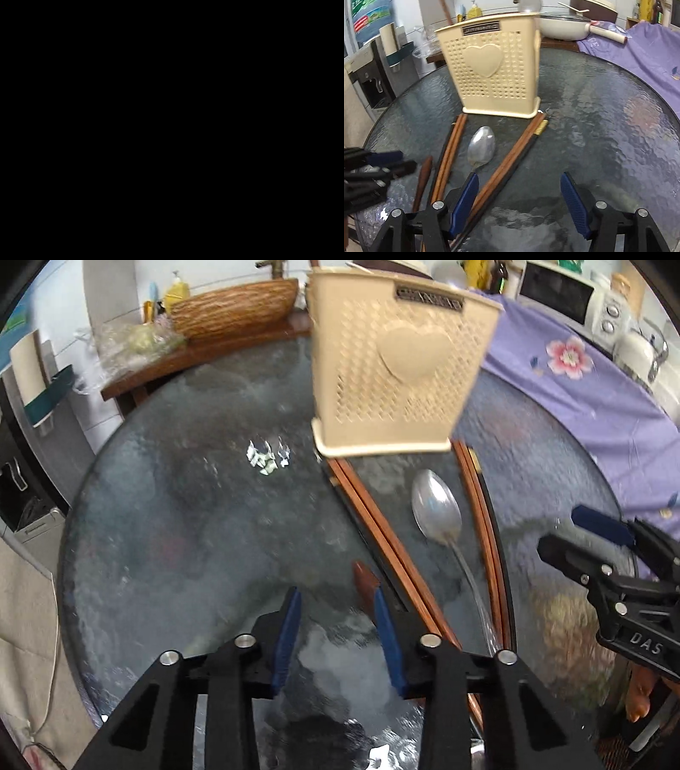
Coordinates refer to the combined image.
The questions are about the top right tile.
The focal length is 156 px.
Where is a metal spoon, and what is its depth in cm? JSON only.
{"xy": [481, 147], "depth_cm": 18.8}
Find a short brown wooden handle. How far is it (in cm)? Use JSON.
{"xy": [423, 180], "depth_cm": 16.9}
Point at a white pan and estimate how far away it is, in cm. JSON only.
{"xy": [564, 26], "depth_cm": 53.3}
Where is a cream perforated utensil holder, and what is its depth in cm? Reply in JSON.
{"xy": [493, 69], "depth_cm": 19.3}
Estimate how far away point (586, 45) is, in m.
0.572
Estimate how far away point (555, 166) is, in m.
0.182
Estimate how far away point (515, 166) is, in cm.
18.1
